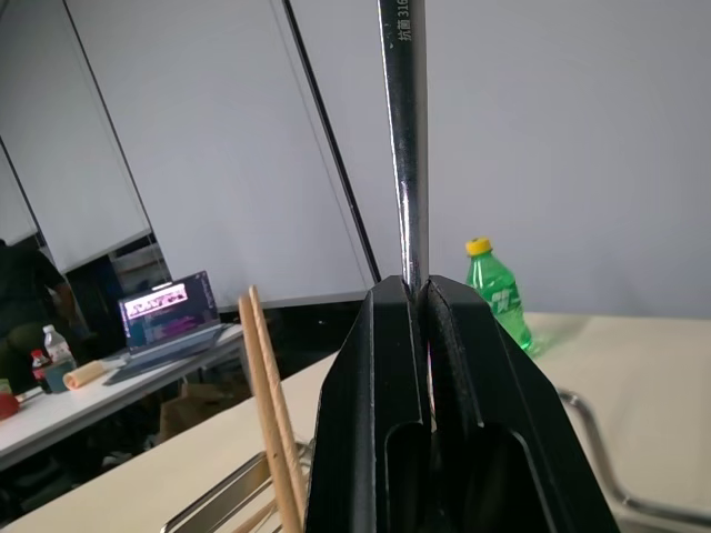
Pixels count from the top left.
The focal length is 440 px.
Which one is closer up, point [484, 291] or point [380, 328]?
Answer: Should be point [380, 328].
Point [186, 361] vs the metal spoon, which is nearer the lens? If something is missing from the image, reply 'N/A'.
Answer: The metal spoon sits closer.
